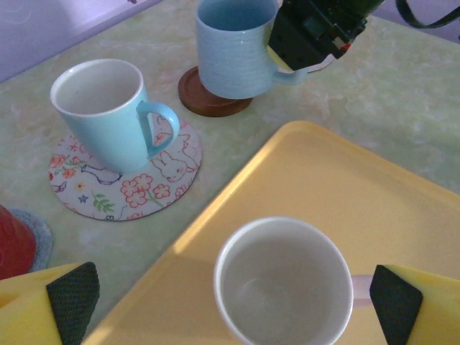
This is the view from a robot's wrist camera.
Looking from the camera, where would a wedge on the white cup at column 284, row 285 stop it from drifting sideways into the blue cup at column 99, row 97, left or right? Left
If the gripper drifted off the blue cup at column 99, row 97 and ended up over the white cup at column 284, row 285, which way did it drift, left or right? Right
